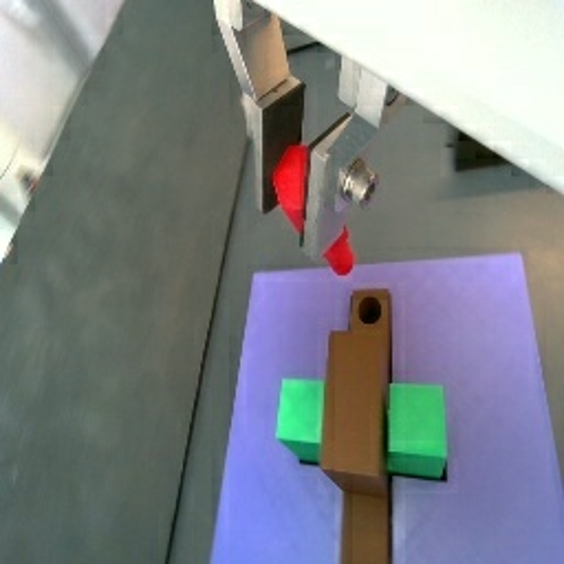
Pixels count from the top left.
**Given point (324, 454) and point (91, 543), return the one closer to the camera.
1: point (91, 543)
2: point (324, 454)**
2

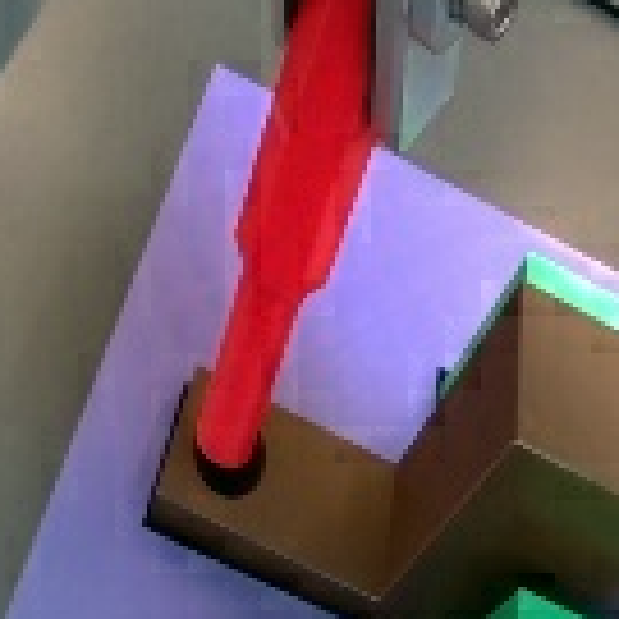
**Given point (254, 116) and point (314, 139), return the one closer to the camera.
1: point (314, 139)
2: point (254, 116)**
1

